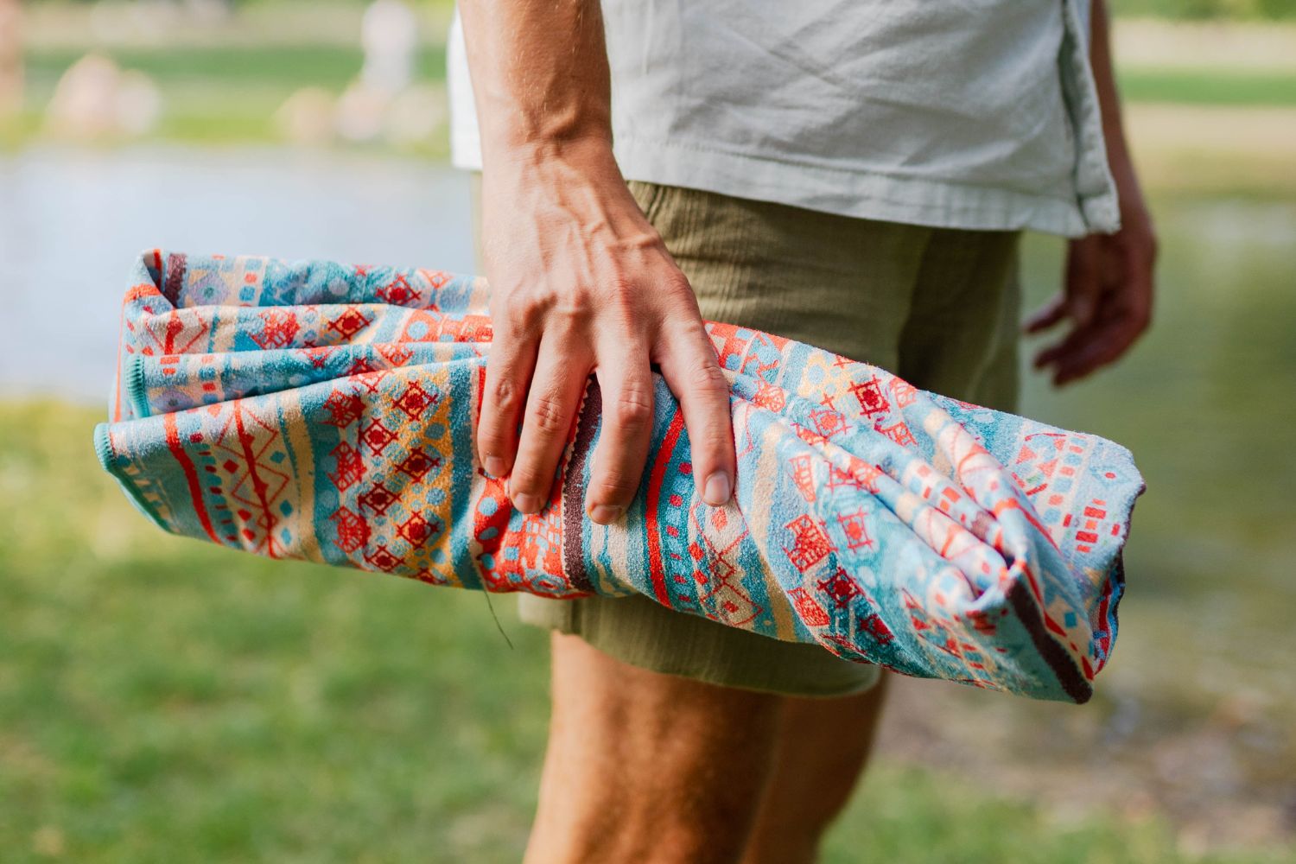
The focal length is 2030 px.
distance camera the olive green shorts at column 841, row 314
Reply in plain English. From the viewpoint of this photo, the olive green shorts at column 841, row 314 is 113.0 cm away.
Checking: how far is point column 979, row 498 from the patterned beach towel at column 771, row 562? Reply in plain English. The vector from point column 979, row 498 to the patterned beach towel at column 771, row 562 has a length of 10.2 cm.
Estimate the camera's range to the patterned beach towel at column 771, row 562. Reply in plain English. The distance from the camera to the patterned beach towel at column 771, row 562 is 95.6 cm.
Tell me how far it is between point column 133, row 337 and the olive green shorts at column 841, row 314. Reply in plain English. As the crow flies, point column 133, row 337 to the olive green shorts at column 841, row 314 is 38.3 cm.
From where this photo was taken, how far away is point column 979, row 498? Reply in plain English. Relative to the camera, point column 979, row 498 sits at a depth of 92.9 cm.
How far from point column 746, row 124 is point column 353, row 314? Reply in plain English. Point column 746, row 124 lies at a distance from point column 353, row 314 of about 23.5 cm.
Would you say point column 746, row 124 sits under 50 cm away from the camera? no
the depth at point column 353, row 314? Reply in plain English. Measured from the camera, point column 353, row 314 is 105.3 cm away.
